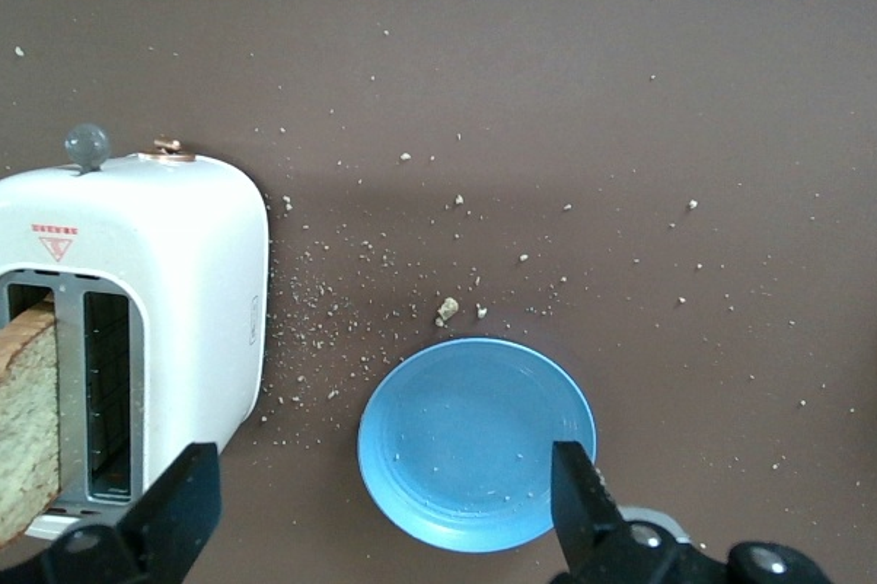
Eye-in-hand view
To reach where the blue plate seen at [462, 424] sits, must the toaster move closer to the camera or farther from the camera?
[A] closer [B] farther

[B] farther

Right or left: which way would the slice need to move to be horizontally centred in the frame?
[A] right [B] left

[A] right

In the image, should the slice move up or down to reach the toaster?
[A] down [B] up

[B] up

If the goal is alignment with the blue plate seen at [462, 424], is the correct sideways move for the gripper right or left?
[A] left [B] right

[B] right

